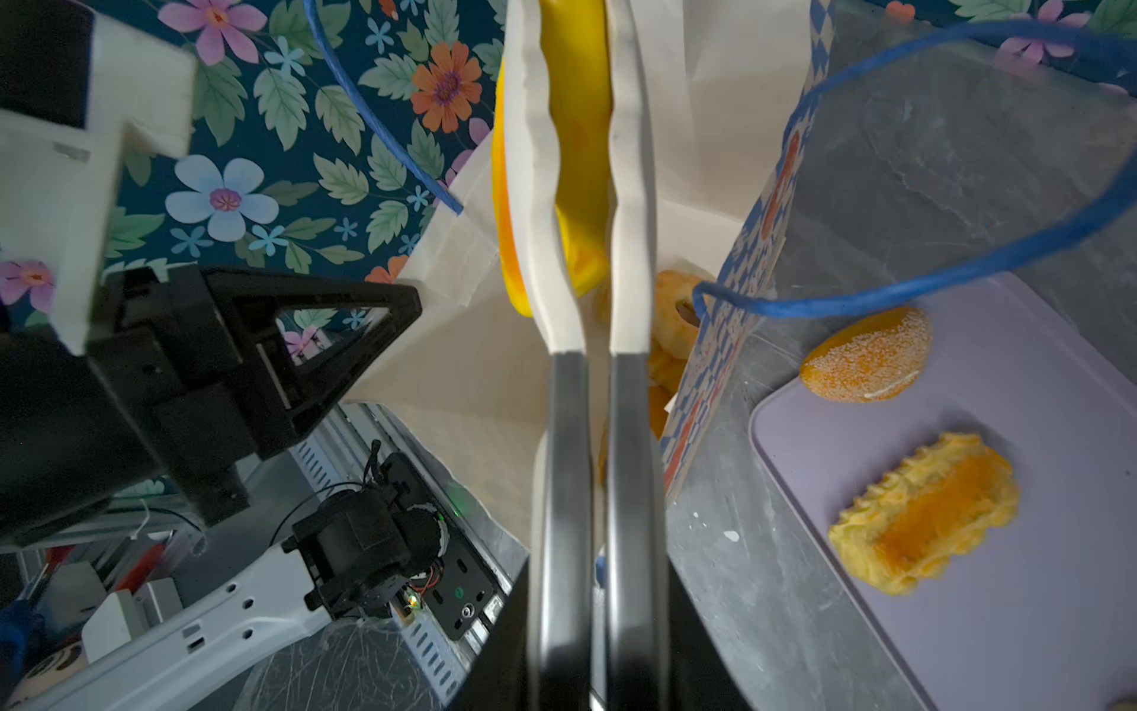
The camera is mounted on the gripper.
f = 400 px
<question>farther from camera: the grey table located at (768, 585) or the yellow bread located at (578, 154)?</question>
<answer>For the grey table located at (768, 585) versus the yellow bread located at (578, 154), the deeper object is the grey table.</answer>
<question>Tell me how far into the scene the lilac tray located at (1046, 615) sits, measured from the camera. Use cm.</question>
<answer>The range from the camera to the lilac tray located at (1046, 615) is 30.6 cm.</answer>
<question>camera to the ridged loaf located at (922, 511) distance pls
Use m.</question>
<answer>In this image, the depth of the ridged loaf located at (922, 511) is roughly 0.307 m.</answer>
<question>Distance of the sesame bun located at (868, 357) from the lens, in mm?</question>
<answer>In this image, the depth of the sesame bun located at (868, 357) is roughly 326 mm.</answer>
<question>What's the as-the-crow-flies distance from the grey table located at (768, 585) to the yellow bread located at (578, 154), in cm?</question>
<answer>The estimated distance from the yellow bread located at (578, 154) to the grey table located at (768, 585) is 39.9 cm.</answer>
